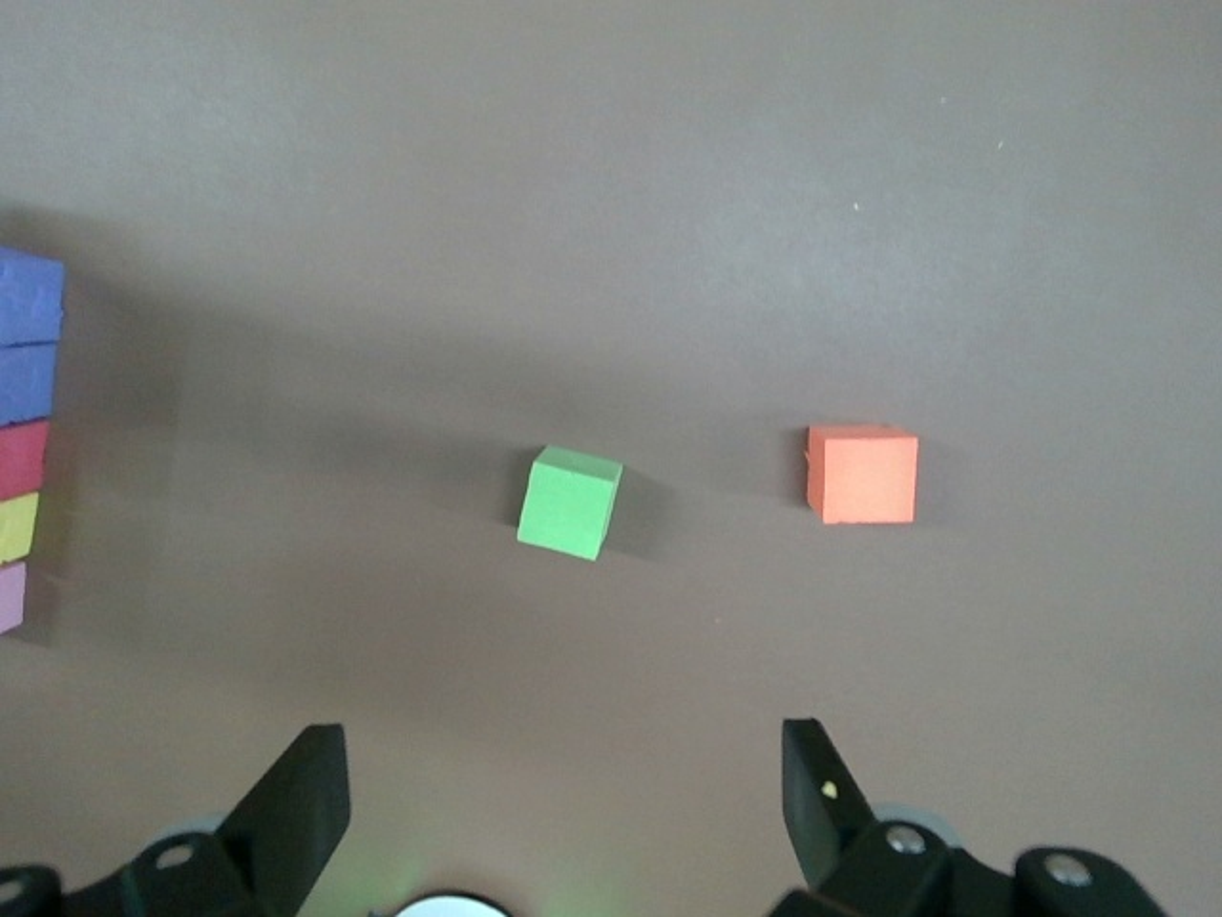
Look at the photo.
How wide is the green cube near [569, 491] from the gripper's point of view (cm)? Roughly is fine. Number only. 6
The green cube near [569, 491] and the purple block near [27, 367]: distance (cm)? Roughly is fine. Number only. 43
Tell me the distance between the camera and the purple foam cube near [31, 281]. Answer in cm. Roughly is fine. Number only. 55
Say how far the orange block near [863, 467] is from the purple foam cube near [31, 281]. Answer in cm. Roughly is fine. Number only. 62
